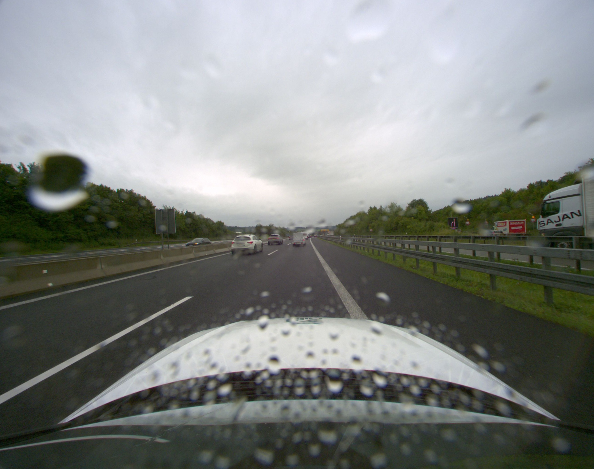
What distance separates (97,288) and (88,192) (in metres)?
49.5

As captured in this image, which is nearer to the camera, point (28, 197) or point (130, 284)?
point (130, 284)

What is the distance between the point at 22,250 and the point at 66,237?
763 centimetres

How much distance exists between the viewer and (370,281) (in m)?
6.97

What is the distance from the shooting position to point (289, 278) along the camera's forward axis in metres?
7.70

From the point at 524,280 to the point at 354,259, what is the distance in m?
8.71

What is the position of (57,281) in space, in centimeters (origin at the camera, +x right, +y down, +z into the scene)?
(-767, 150, 698)

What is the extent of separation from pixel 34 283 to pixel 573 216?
22.4 m

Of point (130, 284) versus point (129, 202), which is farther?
point (129, 202)

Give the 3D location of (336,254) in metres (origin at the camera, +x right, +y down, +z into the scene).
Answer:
(2.56, 1.58, 16.31)

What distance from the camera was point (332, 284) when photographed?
256 inches

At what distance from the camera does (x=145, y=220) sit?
56117 mm

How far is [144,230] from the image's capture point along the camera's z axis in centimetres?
5368

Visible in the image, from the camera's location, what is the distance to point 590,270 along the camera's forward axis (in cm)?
676

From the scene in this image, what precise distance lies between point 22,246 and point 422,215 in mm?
66178

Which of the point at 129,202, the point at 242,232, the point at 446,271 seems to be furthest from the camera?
the point at 129,202

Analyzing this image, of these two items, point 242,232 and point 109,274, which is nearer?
point 109,274

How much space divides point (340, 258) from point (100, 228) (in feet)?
154

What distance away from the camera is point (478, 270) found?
594 centimetres

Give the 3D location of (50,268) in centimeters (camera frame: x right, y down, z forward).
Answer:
(-777, 109, 689)

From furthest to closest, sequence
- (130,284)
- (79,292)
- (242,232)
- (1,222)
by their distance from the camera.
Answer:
(1,222)
(242,232)
(130,284)
(79,292)

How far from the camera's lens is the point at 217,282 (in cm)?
718

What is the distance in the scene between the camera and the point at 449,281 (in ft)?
22.3
